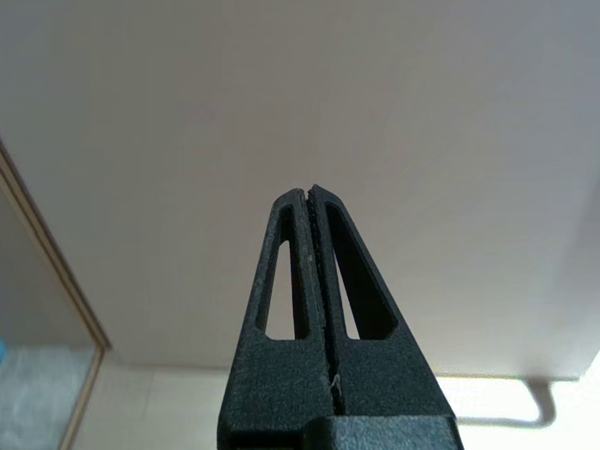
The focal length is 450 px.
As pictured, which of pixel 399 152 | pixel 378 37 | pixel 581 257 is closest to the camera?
pixel 378 37

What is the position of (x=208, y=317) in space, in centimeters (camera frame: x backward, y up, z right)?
(-84.9, -18.0, -17.9)

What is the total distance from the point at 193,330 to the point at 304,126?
0.50m

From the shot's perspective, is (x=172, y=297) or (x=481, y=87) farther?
(x=172, y=297)

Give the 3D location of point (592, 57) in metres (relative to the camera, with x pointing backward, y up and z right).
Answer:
(-0.518, 0.187, 0.323)

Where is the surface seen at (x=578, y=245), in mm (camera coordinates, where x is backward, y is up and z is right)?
(-690, -31, 410)

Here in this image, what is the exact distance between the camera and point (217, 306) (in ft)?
2.71

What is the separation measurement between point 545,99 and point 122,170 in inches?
22.33

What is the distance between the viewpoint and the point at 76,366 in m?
0.97

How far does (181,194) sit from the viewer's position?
0.67 metres

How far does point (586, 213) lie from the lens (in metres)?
0.65

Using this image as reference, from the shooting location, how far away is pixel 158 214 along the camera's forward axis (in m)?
0.69

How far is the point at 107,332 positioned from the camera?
0.90 meters

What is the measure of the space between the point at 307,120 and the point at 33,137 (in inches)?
15.66

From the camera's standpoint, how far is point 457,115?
567 millimetres

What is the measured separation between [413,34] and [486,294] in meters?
0.46

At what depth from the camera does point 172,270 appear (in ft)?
2.53

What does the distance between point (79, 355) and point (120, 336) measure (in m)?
0.17

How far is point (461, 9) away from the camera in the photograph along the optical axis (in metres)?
0.49

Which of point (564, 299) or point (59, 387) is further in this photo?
point (59, 387)

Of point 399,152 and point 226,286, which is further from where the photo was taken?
point 226,286

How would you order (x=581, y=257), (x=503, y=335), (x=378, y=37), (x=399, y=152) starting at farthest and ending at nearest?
(x=503, y=335)
(x=581, y=257)
(x=399, y=152)
(x=378, y=37)

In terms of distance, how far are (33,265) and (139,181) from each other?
0.35m
